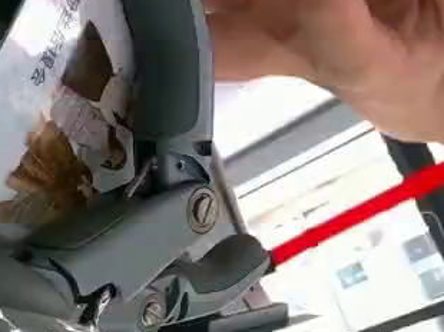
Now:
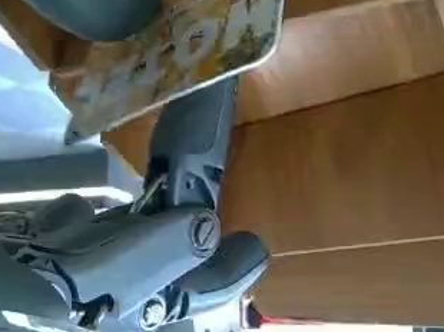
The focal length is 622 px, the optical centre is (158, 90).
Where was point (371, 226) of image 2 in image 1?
out of view
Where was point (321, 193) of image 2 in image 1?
out of view
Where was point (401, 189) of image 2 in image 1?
out of view
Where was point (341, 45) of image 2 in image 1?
out of view
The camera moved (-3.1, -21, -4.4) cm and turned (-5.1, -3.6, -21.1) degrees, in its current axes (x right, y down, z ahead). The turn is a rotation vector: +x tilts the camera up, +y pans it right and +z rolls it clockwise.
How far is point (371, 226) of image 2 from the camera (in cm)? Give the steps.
Match in image 1: out of view, so can't triangulate
Depth by eye ≈ 19.1 cm
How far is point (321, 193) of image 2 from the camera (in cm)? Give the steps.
Match in image 1: out of view, so can't triangulate
Depth by eye ≈ 20.6 cm
